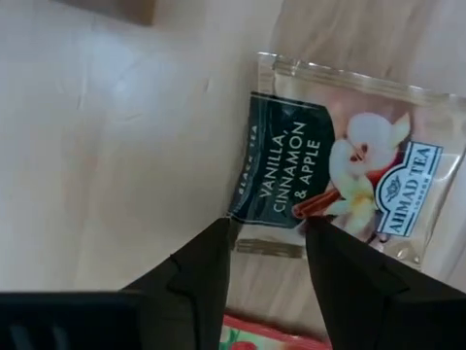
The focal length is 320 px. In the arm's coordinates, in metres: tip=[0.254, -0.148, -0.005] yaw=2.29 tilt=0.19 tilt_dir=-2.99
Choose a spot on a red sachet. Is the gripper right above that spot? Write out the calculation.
Red sachet: at (264, 334)
Going straight down, the gripper lands at: (270, 232)
Error right in the image ~ -0.001 m
Error up in the image ~ -0.045 m
Image right, in the arm's axes = (cos(yaw), sin(yaw)) = (cos(2.29), sin(2.29)) = (-0.659, 0.752)
Image up, in the arm's axes = (-sin(yaw), cos(yaw)) = (-0.752, -0.659)
Move = error right * image right + error up * image up = -0.001 * (-0.659, 0.752) + (-0.045) * (-0.752, -0.659) = (0.034, 0.029) m
New position = tip + move = (0.254, -0.148) + (0.034, 0.029) = (0.288, -0.119) m
Distance to move = sqrt(0.034**2 + 0.029**2) = 0.045 m
Lined up (within 0.02 m)? 0.045 >= 0.02, so no
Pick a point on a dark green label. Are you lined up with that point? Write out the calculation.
Dark green label: at (312, 156)
Going straight down, the gripper lands at: (270, 232)
Error right in the image ~ 0.012 m
Error up in the image ~ 0.027 m
Image right, in the arm's axes = (cos(yaw), sin(yaw)) = (cos(2.29), sin(2.29)) = (-0.659, 0.752)
Image up, in the arm's axes = (-sin(yaw), cos(yaw)) = (-0.752, -0.659)
Move = error right * image right + error up * image up = 0.012 * (-0.659, 0.752) + 0.027 * (-0.752, -0.659) = (-0.028, -0.009) m
New position = tip + move = (0.254, -0.148) + (-0.028, -0.009) = (0.226, -0.157) m
Distance to move = sqrt((-0.028)**2 + (-0.009)**2) = 0.029 m
Lined up (within 0.02 m)? 0.029 >= 0.02, so no
